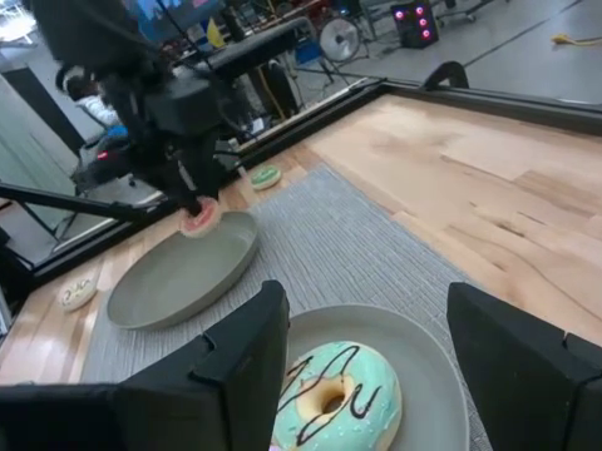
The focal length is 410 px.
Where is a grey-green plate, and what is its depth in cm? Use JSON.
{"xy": [191, 268], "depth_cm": 49.2}
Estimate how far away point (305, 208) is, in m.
0.517
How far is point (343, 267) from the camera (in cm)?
38.5
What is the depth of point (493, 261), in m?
0.318
